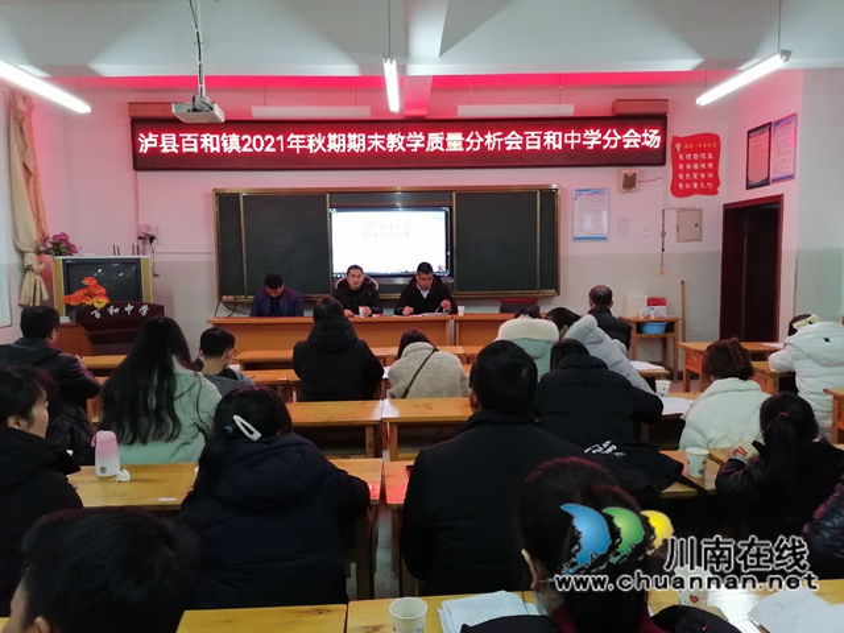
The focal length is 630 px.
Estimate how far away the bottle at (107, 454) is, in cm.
205.6
